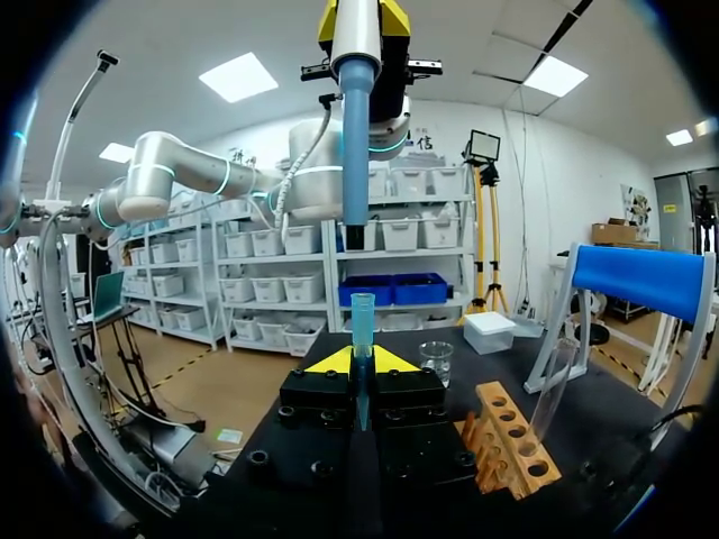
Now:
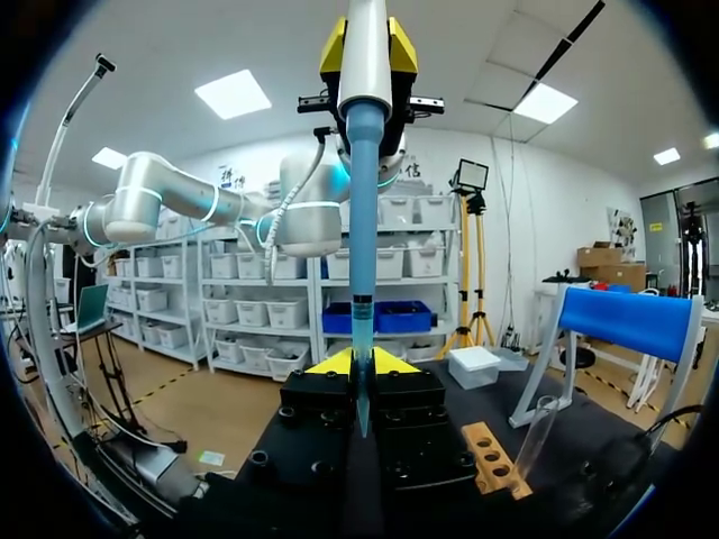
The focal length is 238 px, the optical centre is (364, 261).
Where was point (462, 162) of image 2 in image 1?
[473, 132]
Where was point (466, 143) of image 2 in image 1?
[478, 115]
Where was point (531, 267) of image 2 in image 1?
[546, 241]
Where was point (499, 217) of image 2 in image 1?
[513, 190]
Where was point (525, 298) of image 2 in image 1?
[540, 271]
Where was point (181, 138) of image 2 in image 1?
[189, 125]
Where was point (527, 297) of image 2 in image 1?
[542, 270]
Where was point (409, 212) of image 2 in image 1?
[422, 184]
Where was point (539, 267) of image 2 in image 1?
[554, 241]
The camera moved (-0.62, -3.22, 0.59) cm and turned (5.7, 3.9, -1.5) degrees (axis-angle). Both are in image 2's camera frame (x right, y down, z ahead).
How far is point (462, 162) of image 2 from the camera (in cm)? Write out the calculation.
Same point in image 1: (473, 132)
Lens distortion: too large to triangulate
Depth by eye: about 150.7 cm
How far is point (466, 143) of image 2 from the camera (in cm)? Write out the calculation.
Same point in image 1: (478, 115)
Lens distortion: too large to triangulate
Depth by eye: about 236.0 cm
